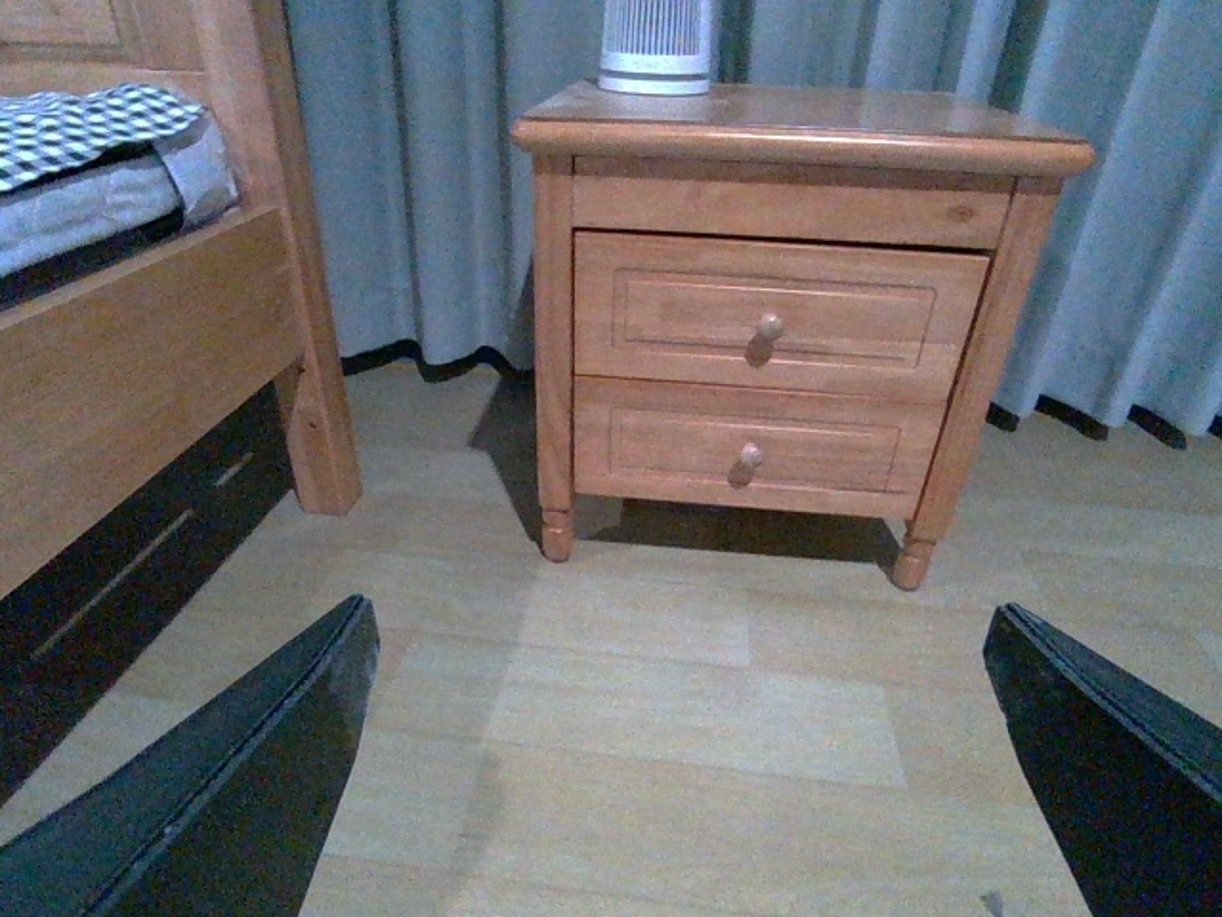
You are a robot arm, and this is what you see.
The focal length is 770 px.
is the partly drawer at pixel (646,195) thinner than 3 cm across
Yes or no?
no
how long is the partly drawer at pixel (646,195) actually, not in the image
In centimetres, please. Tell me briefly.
36.1 cm, roughly.
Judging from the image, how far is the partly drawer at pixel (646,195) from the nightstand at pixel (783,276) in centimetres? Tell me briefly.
Roughly 14.2 cm in a straight line.
